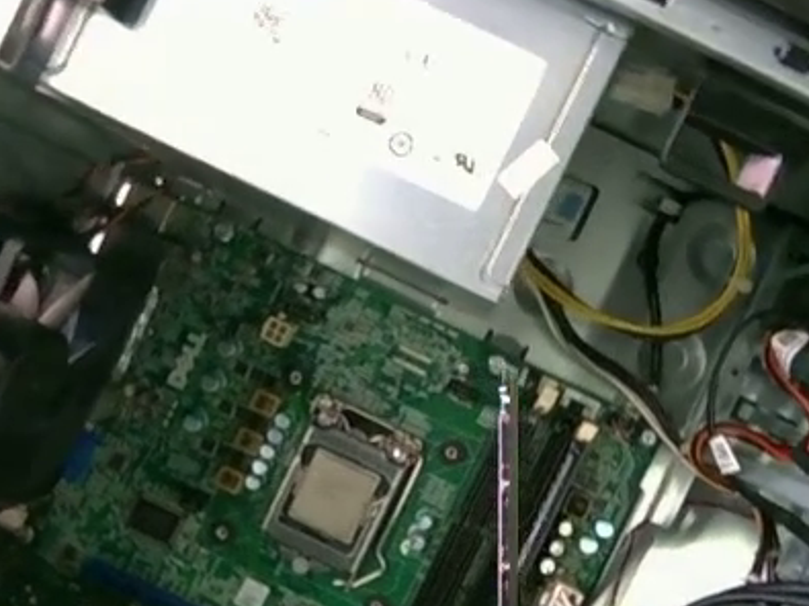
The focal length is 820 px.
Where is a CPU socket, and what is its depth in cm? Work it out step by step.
Location: (349, 480)
Edge pixels: (314, 559), (374, 418)
Span in pixels = √((374 − 314)² + (559 − 418)²) = 153 px
Real span ≈ 6.6 cm
Depth = focal length × real span / span in pixels = 820 × 6.6 / 153 = 35.4 cm
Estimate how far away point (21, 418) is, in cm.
25.6
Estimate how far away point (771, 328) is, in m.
0.320
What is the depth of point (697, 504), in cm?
36.7
